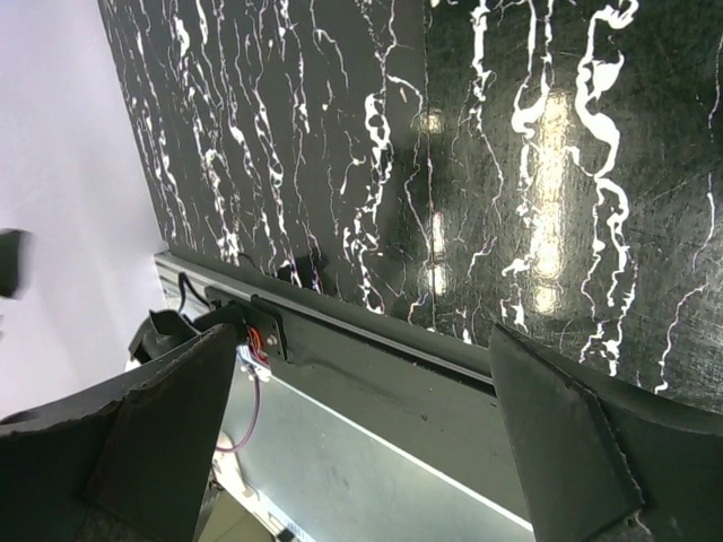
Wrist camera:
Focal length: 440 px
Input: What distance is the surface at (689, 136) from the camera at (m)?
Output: 0.224 m
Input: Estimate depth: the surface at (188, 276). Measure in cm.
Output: 75.1 cm
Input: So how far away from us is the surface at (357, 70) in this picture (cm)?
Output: 35.8 cm
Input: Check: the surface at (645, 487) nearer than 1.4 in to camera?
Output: no
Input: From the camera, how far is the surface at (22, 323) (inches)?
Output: 28.2 in
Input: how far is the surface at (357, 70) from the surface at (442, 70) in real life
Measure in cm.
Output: 8.3 cm
